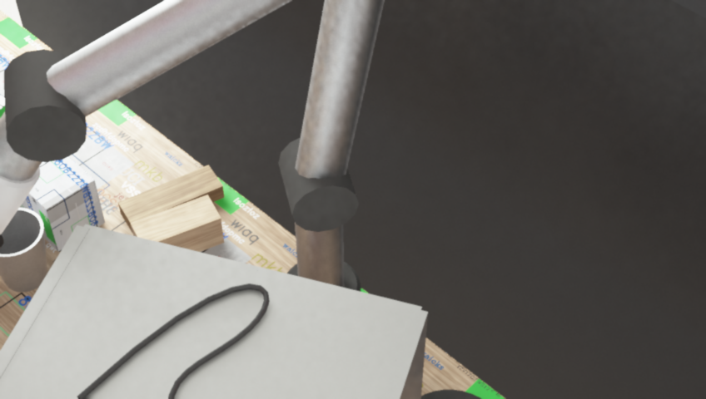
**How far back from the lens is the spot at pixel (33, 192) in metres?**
1.30 m

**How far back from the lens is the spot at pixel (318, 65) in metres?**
1.01 m

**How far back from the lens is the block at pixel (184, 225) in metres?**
1.30 m

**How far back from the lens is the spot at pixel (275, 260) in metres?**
1.33 m

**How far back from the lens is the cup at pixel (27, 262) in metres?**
1.25 m

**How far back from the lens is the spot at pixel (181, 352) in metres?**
0.85 m

